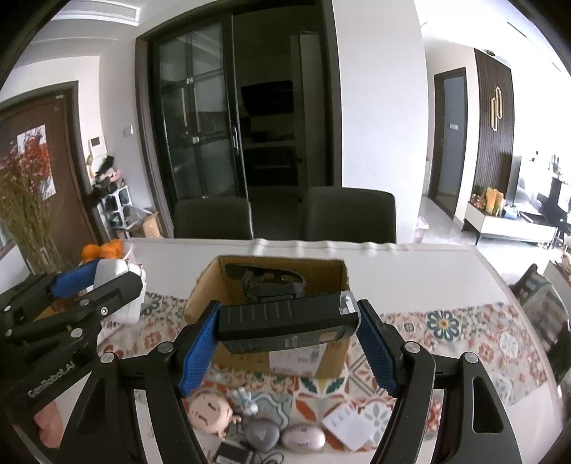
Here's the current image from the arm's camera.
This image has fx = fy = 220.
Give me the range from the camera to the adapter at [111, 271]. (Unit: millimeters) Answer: 113 mm
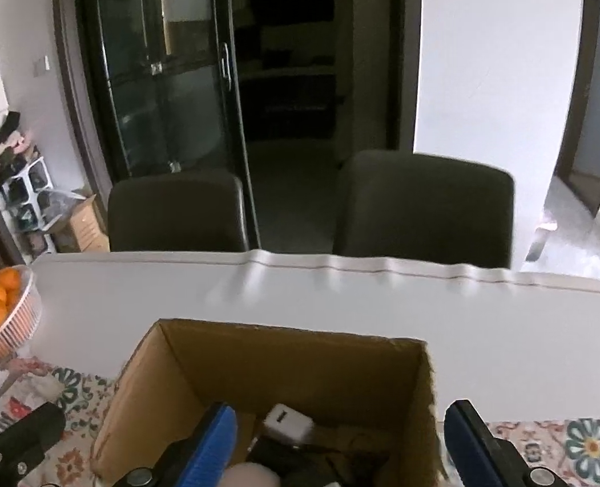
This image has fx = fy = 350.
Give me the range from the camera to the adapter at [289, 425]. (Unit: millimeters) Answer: 299 mm
